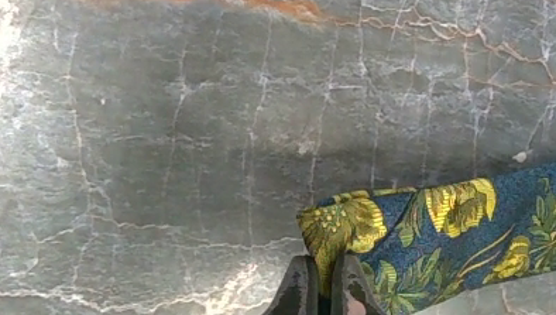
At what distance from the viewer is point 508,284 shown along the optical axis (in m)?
0.200

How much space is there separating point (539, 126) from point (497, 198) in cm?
3.9

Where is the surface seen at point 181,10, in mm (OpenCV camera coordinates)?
(-24, -37, 158)

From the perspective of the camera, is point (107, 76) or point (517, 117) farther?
point (517, 117)

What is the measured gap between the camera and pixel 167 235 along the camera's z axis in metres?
0.168

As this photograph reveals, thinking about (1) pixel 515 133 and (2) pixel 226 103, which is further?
(1) pixel 515 133

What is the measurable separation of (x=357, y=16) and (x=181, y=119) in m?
0.056

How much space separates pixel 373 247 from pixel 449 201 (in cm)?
2.6

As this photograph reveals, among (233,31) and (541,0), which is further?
(541,0)

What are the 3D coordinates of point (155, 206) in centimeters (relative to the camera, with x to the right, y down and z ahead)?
(-3.2, 1.3, 16.5)

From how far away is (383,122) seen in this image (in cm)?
17.7

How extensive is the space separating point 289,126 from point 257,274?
0.144 feet

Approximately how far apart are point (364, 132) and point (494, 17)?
0.053 meters

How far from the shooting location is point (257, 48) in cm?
16.4

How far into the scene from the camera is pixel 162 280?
0.170m

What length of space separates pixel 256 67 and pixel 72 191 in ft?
0.186

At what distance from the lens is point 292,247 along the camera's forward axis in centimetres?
17.8

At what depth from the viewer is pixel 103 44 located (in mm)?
155

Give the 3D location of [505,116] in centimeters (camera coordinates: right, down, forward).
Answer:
(7.2, -1.3, 18.7)

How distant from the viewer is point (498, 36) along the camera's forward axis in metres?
0.181

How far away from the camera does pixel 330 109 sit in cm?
17.2
